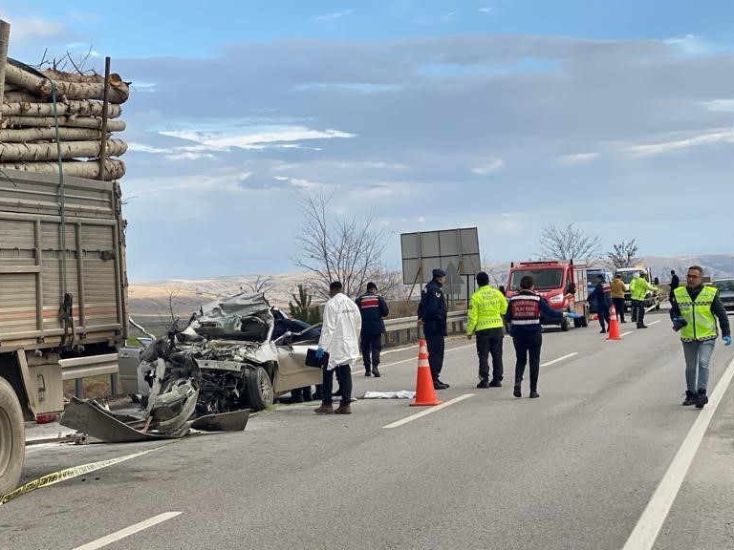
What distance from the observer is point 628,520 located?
7246 millimetres

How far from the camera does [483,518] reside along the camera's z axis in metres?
7.40

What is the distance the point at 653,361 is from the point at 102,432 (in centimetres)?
1215

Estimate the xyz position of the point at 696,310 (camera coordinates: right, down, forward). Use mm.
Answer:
(4014, 437, 13612)

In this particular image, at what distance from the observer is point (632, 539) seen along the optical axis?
6.71 metres

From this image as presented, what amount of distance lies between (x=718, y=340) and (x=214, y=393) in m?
14.7

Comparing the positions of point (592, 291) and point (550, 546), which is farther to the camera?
point (592, 291)

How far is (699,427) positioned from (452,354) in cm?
1362

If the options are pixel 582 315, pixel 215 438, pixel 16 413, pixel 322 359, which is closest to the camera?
pixel 16 413

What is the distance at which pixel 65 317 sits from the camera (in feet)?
32.0

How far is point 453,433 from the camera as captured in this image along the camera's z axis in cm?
1181

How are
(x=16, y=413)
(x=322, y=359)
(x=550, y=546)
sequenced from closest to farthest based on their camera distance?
(x=550, y=546)
(x=16, y=413)
(x=322, y=359)

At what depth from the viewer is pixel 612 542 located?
665cm

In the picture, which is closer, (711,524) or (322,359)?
(711,524)

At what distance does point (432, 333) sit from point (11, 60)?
9.13 metres

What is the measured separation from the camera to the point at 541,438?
1116cm

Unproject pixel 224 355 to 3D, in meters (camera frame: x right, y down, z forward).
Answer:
(-1.78, 1.01, 13.73)

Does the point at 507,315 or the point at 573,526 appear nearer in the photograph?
the point at 573,526

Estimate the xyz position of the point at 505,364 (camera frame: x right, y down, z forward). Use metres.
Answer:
(2.68, 1.73, 21.53)

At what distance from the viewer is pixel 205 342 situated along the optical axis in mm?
13781

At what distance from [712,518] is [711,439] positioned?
3.73 m

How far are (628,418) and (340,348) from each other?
3681 millimetres

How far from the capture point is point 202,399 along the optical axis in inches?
539
